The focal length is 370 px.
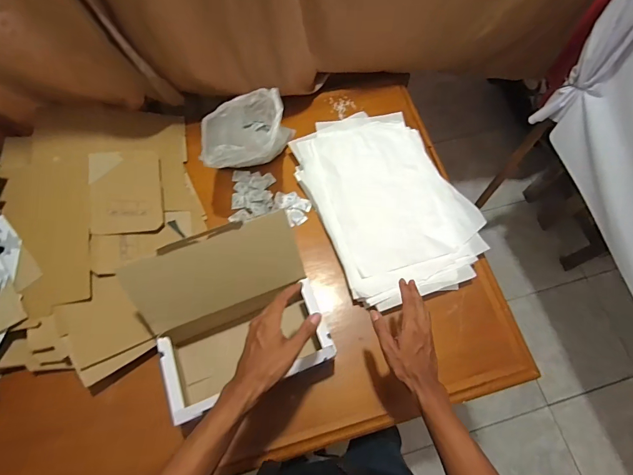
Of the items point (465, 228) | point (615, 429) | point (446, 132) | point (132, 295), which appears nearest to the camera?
point (132, 295)

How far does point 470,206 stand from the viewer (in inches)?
31.82

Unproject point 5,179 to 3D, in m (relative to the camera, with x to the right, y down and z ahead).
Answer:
(-0.611, -0.115, 0.731)

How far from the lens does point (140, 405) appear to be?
2.326ft

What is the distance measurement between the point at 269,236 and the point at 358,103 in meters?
0.489

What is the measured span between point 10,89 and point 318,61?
0.633 metres

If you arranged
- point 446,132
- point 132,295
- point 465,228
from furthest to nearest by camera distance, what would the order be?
point 446,132 → point 465,228 → point 132,295

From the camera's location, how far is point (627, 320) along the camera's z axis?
4.721ft

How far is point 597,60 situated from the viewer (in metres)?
0.763

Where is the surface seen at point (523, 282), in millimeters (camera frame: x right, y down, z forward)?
(861, 186, 1546)

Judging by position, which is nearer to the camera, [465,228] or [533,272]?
[465,228]

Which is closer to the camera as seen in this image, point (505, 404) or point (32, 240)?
point (32, 240)

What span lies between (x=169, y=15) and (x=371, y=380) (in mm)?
752

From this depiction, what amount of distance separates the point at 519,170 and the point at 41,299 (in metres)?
1.811

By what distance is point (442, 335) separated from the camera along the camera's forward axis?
2.493 feet

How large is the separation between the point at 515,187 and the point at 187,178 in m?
1.493

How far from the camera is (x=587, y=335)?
1.533 meters

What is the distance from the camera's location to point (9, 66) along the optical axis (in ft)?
2.308

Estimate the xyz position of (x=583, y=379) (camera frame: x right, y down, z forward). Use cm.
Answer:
(109.3, 57.8, 151.9)

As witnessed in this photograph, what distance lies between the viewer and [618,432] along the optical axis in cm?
137.7

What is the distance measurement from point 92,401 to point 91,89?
60.6 cm

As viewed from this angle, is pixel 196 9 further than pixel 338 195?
No

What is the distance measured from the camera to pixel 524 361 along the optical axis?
0.724 metres
